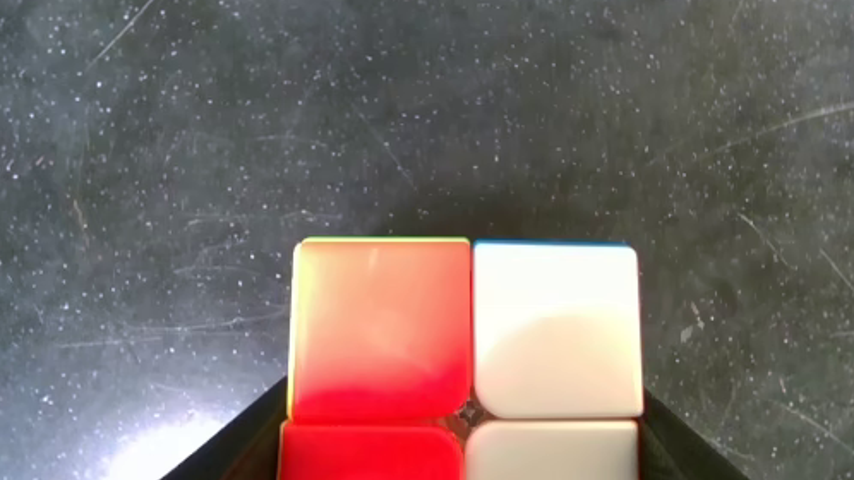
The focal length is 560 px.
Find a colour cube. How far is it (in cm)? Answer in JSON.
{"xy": [441, 323], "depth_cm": 8.8}
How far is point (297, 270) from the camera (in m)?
0.089
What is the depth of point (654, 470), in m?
0.085
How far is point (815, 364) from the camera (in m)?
0.138
